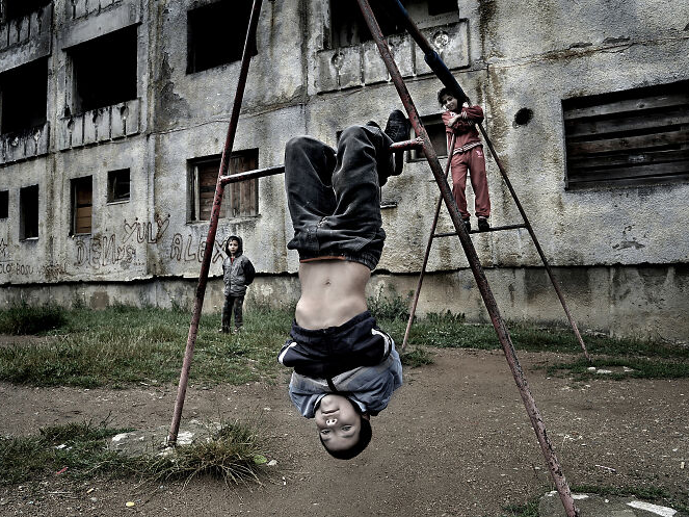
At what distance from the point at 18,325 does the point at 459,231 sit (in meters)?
7.52

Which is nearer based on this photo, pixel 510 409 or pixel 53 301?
pixel 510 409

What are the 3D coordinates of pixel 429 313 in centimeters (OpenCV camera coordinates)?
(134, 86, 779)

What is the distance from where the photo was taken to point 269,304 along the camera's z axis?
8.95 m

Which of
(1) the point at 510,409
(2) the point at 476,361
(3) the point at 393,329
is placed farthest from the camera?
(3) the point at 393,329

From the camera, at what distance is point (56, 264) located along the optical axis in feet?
37.7

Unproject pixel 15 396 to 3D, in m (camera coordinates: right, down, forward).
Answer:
(-2.71, 1.14, 4.09)

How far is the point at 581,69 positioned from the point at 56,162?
11134mm

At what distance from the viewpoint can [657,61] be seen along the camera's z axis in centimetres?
663

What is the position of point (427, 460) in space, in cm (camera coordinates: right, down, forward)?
(51, 123, 304)

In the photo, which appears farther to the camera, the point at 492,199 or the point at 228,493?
the point at 492,199

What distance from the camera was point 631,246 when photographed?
6613mm

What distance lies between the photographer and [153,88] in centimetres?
1036

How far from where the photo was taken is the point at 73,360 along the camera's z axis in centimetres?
488

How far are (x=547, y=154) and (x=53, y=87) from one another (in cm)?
1128

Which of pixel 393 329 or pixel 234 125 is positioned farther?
pixel 393 329

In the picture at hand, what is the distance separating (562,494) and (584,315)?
5437 mm

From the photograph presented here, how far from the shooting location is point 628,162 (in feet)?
22.6

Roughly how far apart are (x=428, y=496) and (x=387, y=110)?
6.65 meters

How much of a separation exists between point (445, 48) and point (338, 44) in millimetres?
2378

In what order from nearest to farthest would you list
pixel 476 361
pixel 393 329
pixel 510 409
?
pixel 510 409
pixel 476 361
pixel 393 329

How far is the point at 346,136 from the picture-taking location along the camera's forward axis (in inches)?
97.0

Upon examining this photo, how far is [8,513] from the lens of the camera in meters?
2.41
